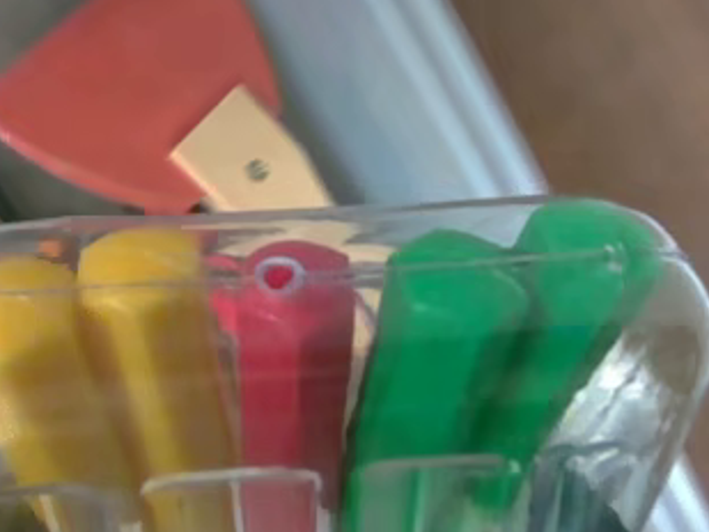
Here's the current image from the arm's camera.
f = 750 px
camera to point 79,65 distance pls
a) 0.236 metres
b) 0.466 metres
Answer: a) 0.236 metres
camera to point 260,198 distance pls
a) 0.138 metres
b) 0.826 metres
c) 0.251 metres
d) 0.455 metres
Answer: c) 0.251 metres
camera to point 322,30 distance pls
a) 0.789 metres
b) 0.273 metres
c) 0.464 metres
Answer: b) 0.273 metres
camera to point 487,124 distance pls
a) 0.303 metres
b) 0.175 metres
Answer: a) 0.303 metres
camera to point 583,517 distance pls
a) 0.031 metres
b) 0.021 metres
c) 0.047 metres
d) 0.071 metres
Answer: d) 0.071 metres
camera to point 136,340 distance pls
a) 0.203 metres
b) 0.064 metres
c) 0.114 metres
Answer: b) 0.064 metres
